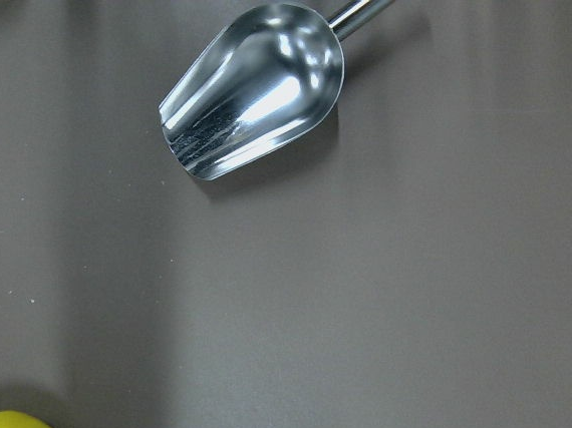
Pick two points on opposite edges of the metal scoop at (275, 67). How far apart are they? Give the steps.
Actual size ≈ 9.5 cm
Edges: (237, 20), (319, 122)
Size in the image = √((319 - 237)² + (122 - 20)²) = 131 px
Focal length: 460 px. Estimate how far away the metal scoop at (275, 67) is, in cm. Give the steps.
Depth = focal length × actual size / size in the image = 460 × 9.5 / 131 = 33.4 cm
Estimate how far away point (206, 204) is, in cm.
37.3
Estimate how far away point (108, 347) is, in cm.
37.7
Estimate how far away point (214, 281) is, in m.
0.374
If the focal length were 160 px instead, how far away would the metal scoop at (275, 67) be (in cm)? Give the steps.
Depth = focal length × actual size / size in the image = 160 × 9.5 / 131 = 11.6 cm
